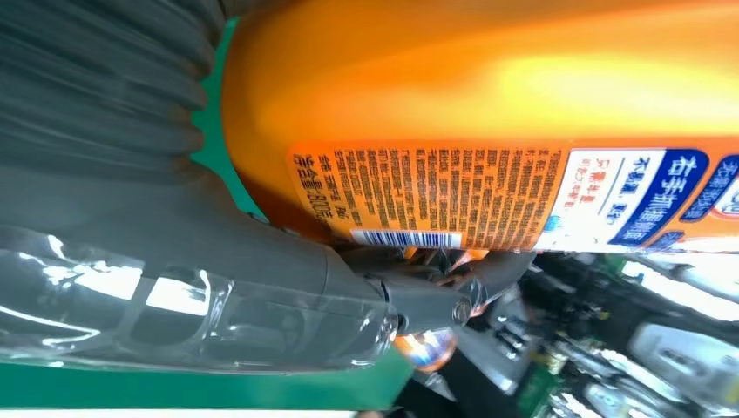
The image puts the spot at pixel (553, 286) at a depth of 1.58 metres.
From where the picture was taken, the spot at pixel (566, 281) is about 1.55 metres away.
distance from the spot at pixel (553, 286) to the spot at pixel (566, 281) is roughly 0.05 metres
